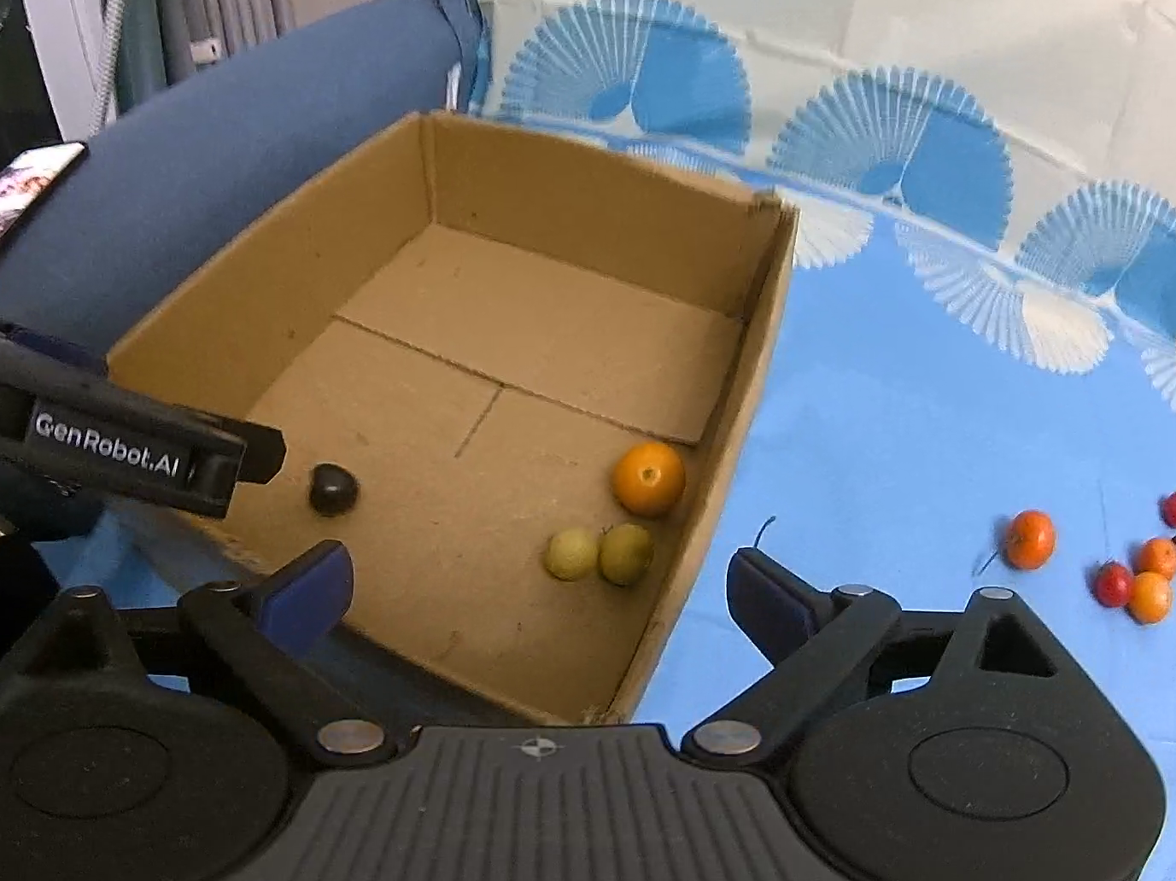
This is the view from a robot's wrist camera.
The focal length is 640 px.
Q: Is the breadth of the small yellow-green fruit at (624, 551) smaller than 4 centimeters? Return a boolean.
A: True
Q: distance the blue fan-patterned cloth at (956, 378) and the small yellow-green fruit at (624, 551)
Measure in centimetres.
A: Somewhere around 34.3 centimeters.
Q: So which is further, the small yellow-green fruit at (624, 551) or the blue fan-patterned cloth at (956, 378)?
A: That would be the blue fan-patterned cloth.
